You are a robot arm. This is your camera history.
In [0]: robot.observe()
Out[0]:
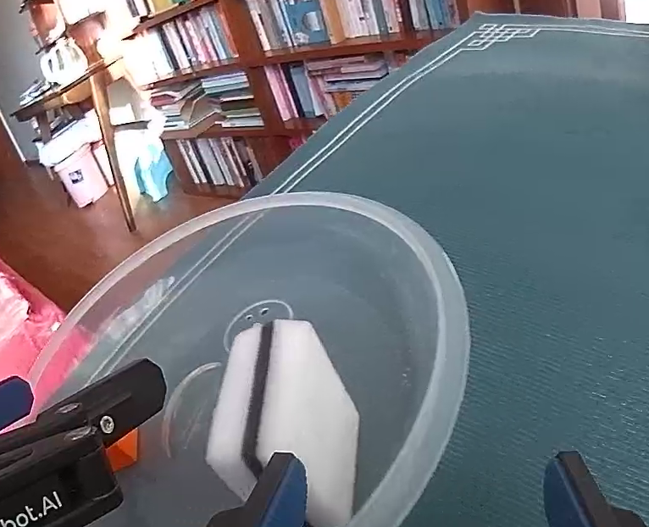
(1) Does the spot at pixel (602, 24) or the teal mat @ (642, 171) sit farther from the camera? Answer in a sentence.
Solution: The spot at pixel (602, 24) is the farther one.
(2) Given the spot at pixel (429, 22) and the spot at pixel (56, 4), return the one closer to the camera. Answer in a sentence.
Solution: That would be the spot at pixel (429, 22).
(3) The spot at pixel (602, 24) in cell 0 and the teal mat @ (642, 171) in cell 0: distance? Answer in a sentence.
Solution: I'd say 11.6 inches.
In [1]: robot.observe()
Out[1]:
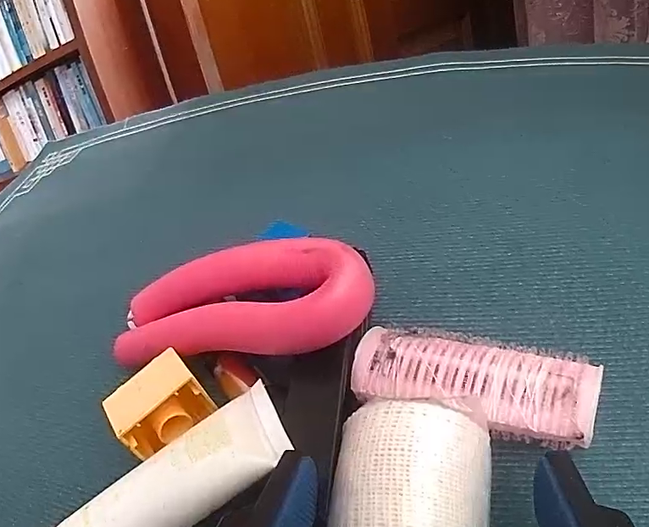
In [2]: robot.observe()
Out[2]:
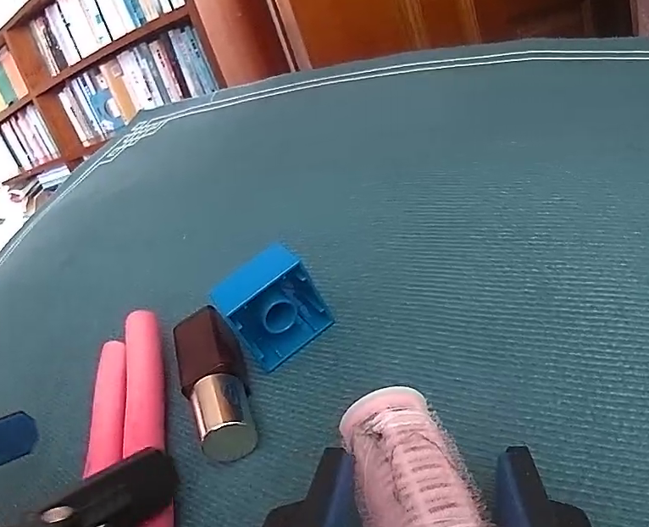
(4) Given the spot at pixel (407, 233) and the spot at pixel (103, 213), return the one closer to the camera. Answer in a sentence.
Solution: The spot at pixel (407, 233) is nearer.
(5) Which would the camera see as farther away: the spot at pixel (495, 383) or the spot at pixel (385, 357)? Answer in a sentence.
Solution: The spot at pixel (385, 357) is farther.
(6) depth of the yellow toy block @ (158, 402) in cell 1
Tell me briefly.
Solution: 5.9 inches, roughly.
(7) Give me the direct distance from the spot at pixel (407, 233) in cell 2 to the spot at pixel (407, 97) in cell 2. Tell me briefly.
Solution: Looks like 6.1 inches.
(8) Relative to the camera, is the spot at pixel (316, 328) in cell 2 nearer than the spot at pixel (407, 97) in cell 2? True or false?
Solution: true
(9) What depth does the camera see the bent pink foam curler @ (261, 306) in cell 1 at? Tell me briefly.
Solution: Estimated at 6.0 inches.
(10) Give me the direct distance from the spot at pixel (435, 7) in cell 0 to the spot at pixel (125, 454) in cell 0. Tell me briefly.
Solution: ~46.2 inches
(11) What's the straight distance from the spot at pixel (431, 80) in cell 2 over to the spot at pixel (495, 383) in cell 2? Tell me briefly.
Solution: Approximately 10.4 inches.
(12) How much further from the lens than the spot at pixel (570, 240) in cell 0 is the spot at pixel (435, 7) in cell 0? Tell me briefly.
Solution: Something like 34.7 inches.
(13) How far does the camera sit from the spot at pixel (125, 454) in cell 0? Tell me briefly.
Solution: Approximately 8.2 inches.
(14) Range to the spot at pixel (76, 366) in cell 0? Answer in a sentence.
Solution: The camera is 10.2 inches from the spot at pixel (76, 366) in cell 0.
